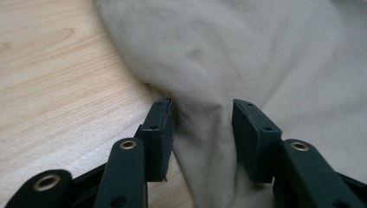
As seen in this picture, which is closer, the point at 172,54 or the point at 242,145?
the point at 242,145

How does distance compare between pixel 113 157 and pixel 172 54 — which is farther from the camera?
pixel 172 54

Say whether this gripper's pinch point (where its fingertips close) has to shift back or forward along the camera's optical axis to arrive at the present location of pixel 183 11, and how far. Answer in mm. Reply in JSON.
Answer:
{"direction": "forward", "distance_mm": 20}

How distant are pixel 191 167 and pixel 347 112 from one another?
96 millimetres

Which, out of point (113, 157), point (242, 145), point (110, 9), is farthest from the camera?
point (110, 9)

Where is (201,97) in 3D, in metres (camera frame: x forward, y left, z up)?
(0.095, -0.009, 0.003)

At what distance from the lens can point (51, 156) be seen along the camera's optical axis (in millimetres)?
98

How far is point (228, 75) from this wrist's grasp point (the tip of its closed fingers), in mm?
30

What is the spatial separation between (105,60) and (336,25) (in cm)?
19.9

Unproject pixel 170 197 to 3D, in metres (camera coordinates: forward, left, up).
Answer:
(0.095, 0.007, -0.047)

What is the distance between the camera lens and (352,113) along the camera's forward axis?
0.11 meters

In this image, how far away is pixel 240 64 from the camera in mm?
121

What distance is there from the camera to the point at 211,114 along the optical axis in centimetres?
9.4

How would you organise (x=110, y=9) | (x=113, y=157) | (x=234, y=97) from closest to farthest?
(x=113, y=157) < (x=234, y=97) < (x=110, y=9)

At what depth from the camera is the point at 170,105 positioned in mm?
92

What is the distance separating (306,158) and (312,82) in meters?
0.08

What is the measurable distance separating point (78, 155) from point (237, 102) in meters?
0.09

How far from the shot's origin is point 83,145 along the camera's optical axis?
103mm

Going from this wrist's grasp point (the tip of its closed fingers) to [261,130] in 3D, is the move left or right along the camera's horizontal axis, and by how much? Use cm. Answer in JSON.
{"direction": "right", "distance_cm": 2.0}

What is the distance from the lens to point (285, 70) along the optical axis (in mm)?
125

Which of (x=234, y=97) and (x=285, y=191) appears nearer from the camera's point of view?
(x=285, y=191)

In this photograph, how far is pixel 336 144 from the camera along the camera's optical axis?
0.10 m

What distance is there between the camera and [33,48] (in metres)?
0.13

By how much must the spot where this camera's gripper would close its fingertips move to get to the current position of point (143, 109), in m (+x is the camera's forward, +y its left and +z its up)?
(0.004, 0.034, 0.004)

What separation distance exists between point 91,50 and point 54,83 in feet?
0.12

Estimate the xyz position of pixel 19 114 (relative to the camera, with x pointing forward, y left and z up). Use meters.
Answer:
(0.108, 0.095, -0.006)

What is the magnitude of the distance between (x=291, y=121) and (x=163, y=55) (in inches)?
3.13
